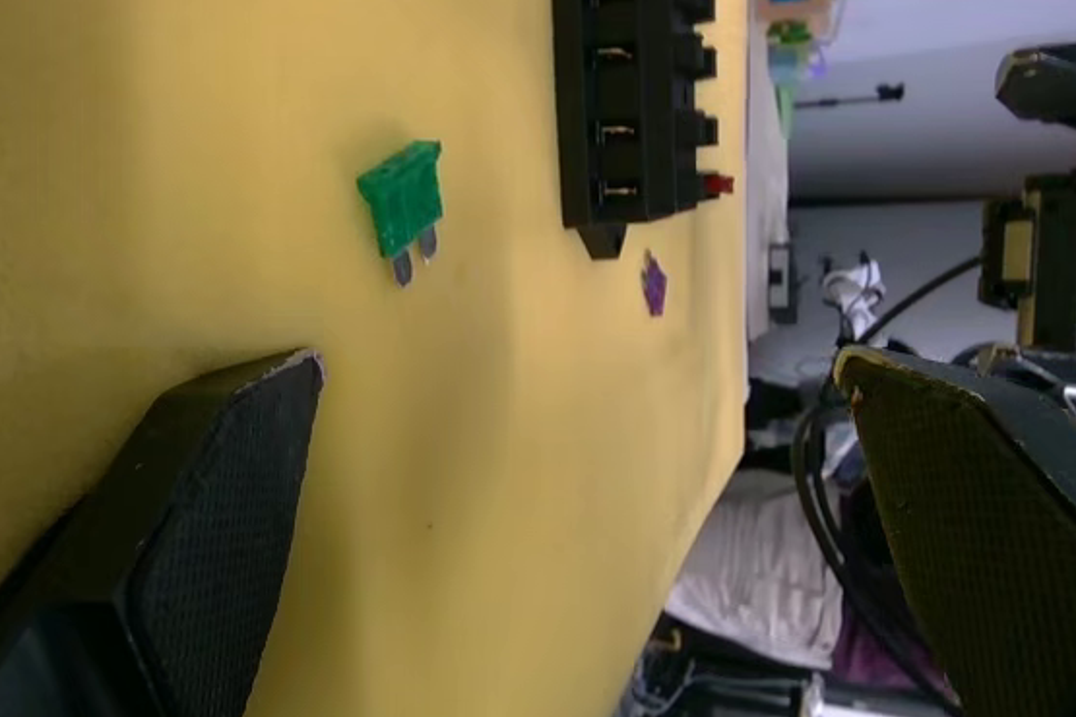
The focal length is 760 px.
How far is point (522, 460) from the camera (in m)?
0.166
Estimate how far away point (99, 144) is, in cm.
7.5
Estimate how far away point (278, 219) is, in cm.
9.6
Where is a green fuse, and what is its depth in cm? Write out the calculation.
Position in the image: (400, 188)
Edge pixels: (399, 154), (399, 283)
Size in the image = 283 - 154 = 129 px
Real size ~ 2.0 cm
Depth = focal length * real size / size in the image = 760 * 2.0 / 129 = 11.8 cm
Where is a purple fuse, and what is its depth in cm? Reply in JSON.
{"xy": [654, 278], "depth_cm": 28.0}
